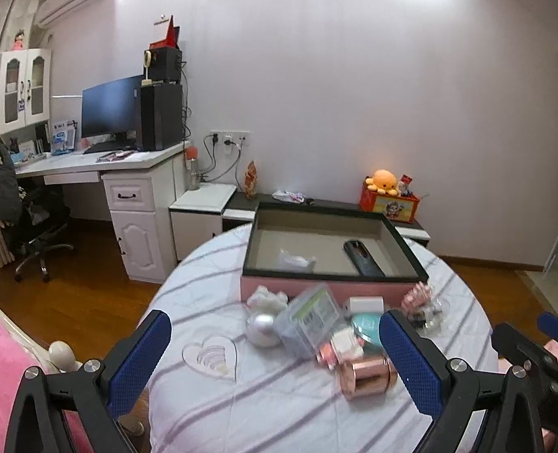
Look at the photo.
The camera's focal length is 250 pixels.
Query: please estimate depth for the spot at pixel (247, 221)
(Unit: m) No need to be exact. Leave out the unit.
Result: 1.30
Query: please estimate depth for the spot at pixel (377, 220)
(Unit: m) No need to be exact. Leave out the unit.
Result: 0.54
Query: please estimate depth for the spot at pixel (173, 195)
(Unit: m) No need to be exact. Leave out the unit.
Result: 1.32
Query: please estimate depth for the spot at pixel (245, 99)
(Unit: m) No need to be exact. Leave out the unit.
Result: 1.35
